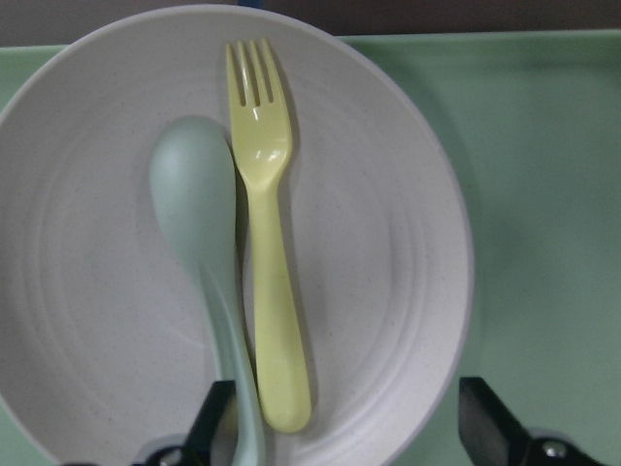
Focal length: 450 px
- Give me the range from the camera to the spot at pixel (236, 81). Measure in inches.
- 7.2 inches
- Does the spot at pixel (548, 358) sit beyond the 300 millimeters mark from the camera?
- no
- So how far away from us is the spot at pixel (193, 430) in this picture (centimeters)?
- 11.8 centimeters
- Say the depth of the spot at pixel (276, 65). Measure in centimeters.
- 18.0 centimeters
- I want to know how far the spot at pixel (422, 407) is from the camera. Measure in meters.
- 0.172 meters
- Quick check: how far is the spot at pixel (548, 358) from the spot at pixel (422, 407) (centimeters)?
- 6.8 centimeters
